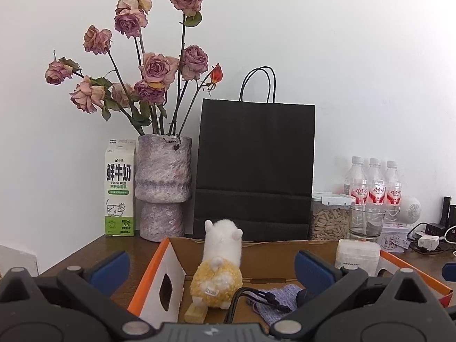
- How long is it, the milk carton? Give it in centimeters. Digits only.
= 22.9
- Distance of the box located at (161,298) from the lens? Give it in centimeters. Digits only.
= 25.1
- What depth would a depth sensor at the camera report for the plush alpaca? Give it in centimeters. Digits only.
= 25.0
- How far does the camera sit from the milk carton? Give it in centimeters. Digits only.
= 57.7
